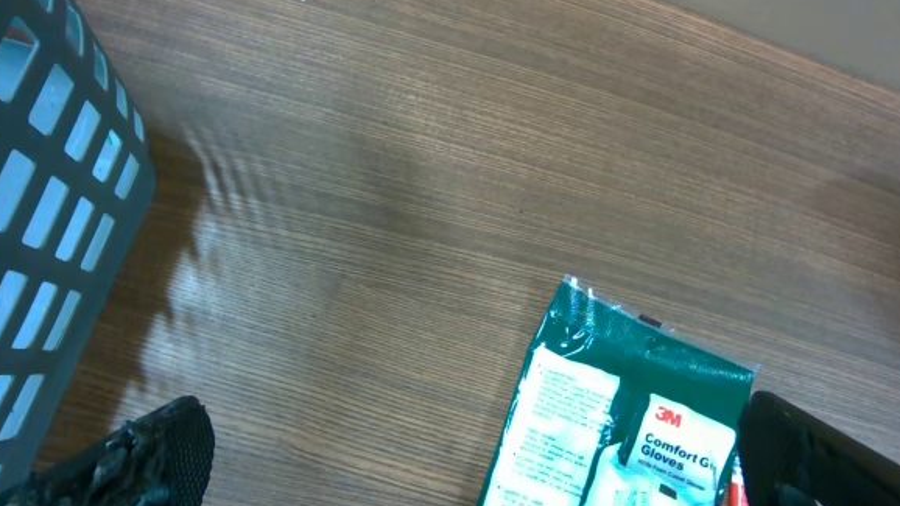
> how far ahead along the gripper direction is the green package near (628, 399)
I need it in meters. Just the number.
0.152
> Should the TCP slide left or right to align with the green package near (628, 399)?
right
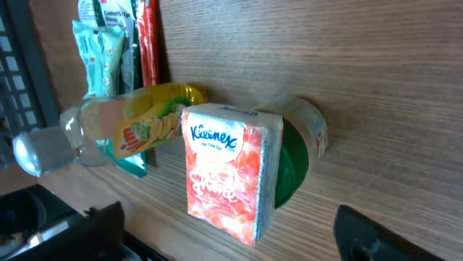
> how far ahead along the gripper direction is the small Kleenex tissue pack near (232, 135)
I need it in meters. Just the number.
0.035
> Should the TCP slide left or right to align with the bottle near (110, 127)?
left
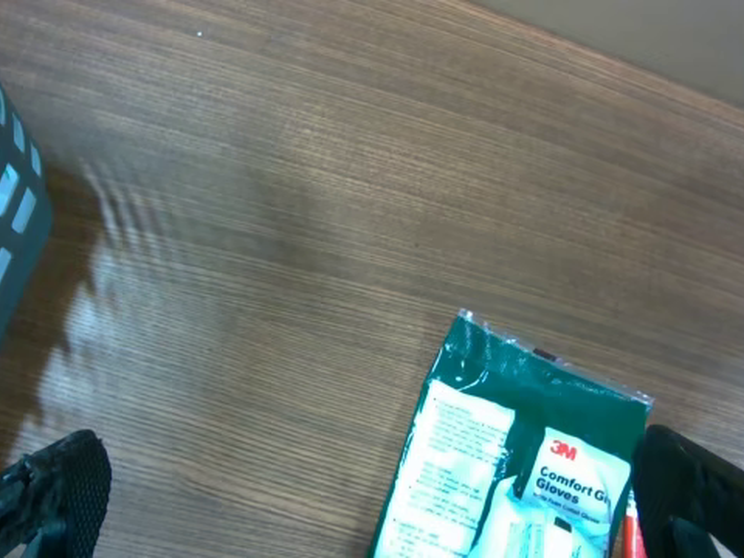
> how far ahead along the gripper direction is the green package near (510, 485)
I need it in meters. Just the number.
0.131
> Should the TCP slide left or right to align with the green package near (510, 485)?
right
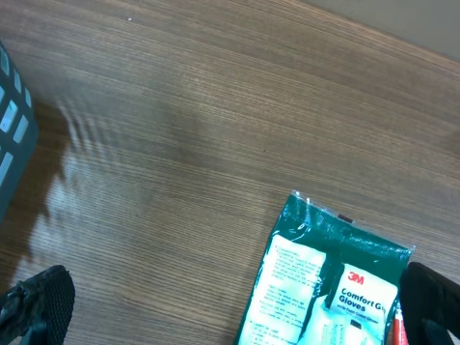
> how far ahead along the gripper direction is the green package near (323, 300)
I need it in meters. Just the number.
0.131
> Should the TCP slide left or right to align with the green package near (323, 300)?
right
